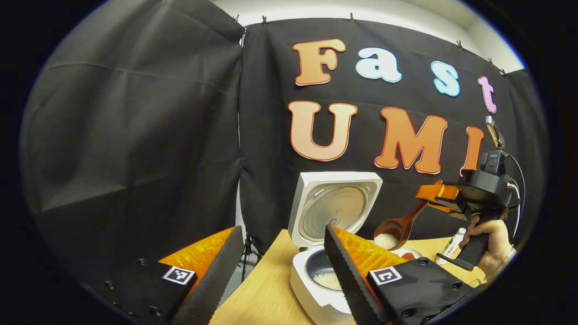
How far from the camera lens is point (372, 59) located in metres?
0.676

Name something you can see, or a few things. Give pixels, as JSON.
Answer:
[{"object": "table", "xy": [261, 316]}]

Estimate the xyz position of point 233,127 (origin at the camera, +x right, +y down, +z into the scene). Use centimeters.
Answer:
(-29.8, -21.2, 90.0)

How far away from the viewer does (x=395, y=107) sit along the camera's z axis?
67.6 centimetres

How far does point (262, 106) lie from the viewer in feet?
3.011

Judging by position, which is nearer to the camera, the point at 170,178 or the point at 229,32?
the point at 170,178

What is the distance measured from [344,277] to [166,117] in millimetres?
671

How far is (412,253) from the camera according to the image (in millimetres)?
489

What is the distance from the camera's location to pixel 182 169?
60.2 centimetres

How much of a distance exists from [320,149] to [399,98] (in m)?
0.484

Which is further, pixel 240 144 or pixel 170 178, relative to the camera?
pixel 240 144

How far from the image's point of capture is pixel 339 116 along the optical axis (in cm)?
78.5

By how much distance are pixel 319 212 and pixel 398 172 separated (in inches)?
21.08

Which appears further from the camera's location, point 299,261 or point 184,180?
point 184,180

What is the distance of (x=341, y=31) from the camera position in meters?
0.703

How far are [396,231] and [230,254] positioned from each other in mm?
359

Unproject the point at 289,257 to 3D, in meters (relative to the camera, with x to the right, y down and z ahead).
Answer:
(0.005, 0.420, 0.601)

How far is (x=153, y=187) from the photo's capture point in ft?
1.544
